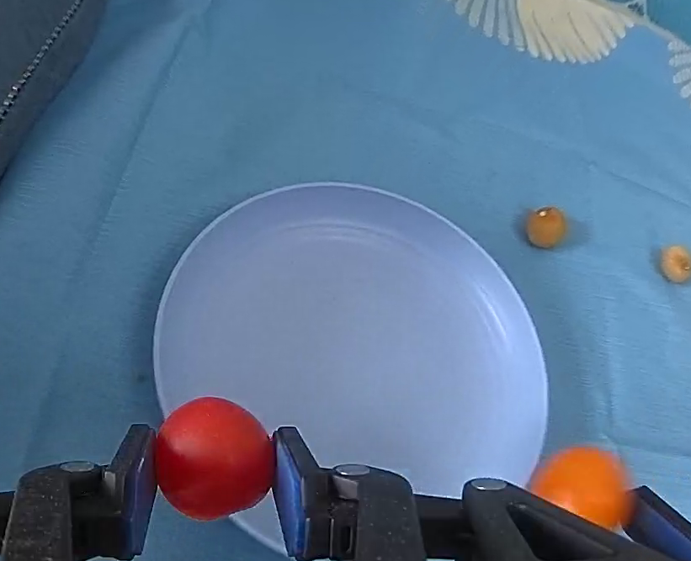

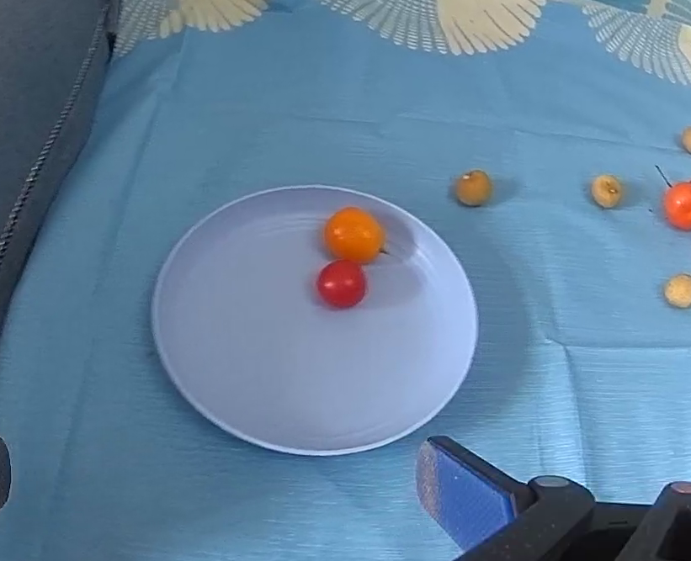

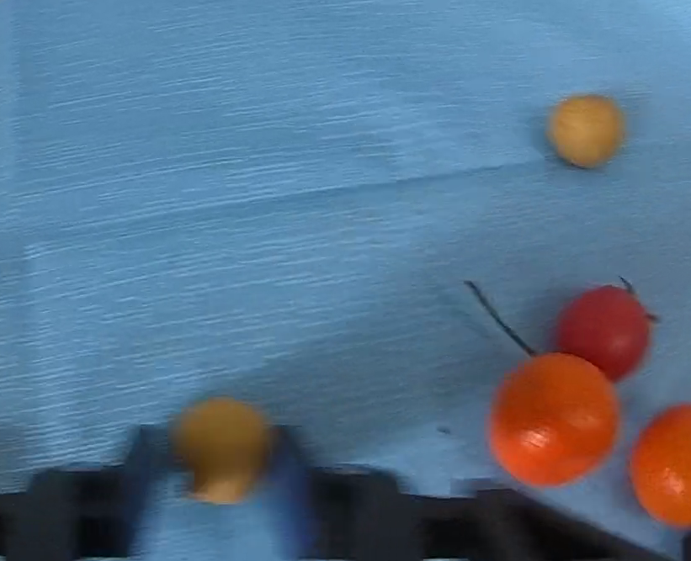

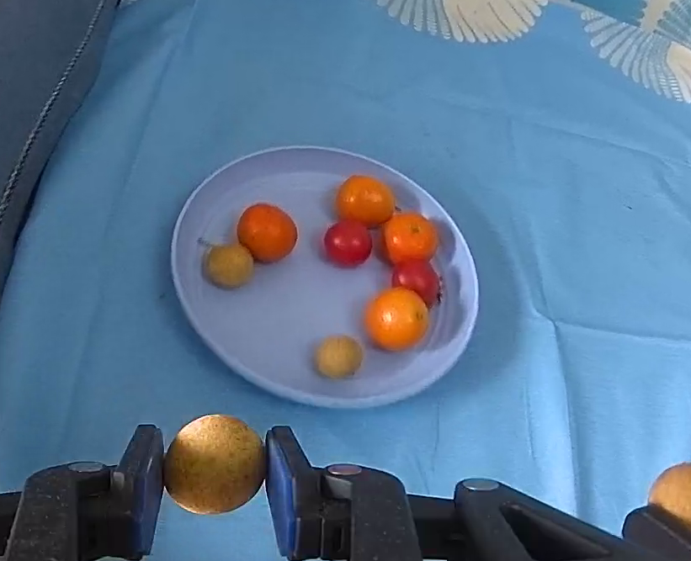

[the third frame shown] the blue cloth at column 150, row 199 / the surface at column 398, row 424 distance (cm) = 9.7
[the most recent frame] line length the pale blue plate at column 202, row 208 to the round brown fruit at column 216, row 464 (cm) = 28.4
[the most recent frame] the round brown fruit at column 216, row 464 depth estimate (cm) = 12.5
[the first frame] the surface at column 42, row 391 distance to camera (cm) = 24.2
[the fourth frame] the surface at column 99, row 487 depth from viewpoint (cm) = 9.7
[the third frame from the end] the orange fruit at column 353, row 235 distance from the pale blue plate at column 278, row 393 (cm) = 11.3
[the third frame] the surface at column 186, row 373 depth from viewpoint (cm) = 16.4
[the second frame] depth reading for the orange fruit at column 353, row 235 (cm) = 40.0
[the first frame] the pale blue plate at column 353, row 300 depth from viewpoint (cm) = 31.5
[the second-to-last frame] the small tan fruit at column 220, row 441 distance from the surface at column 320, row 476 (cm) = 3.4
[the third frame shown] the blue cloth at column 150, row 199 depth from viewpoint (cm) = 17.9
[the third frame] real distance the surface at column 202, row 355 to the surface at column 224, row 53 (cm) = 10.5
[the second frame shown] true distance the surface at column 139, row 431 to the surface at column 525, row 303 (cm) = 25.9
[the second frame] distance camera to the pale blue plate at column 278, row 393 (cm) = 35.1
